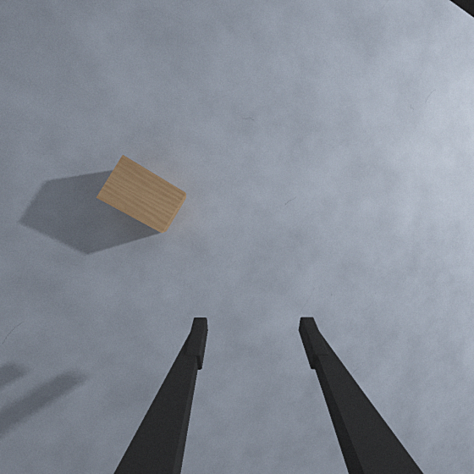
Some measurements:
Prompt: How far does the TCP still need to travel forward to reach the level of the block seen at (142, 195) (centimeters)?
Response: Around 6 centimeters forward.

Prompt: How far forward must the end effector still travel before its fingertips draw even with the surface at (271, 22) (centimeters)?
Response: That'd be 18 centimeters.

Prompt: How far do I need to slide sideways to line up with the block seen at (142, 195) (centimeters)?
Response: Roughly 9 centimeters to the left for the block seen at (142, 195).

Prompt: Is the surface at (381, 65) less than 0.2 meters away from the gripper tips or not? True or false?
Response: false

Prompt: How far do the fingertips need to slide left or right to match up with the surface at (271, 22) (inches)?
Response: Roughly 1 inch to the right.

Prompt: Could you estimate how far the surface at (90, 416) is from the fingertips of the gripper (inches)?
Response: Approximately 8 inches.

